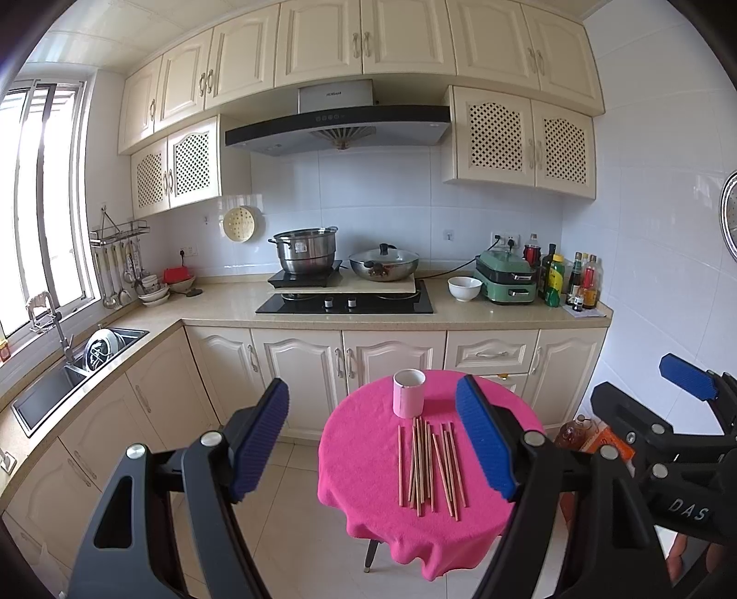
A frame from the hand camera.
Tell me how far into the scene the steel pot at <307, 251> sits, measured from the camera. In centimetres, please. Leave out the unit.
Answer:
120.1
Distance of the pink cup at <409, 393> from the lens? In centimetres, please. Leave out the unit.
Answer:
67.0
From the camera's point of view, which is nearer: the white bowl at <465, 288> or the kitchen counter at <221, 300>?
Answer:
white bowl
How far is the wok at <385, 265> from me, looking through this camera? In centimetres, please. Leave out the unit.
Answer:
114.8
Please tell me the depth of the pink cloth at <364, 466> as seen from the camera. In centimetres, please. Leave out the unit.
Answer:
56.2
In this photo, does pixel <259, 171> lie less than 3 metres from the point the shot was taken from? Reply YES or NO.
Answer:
YES
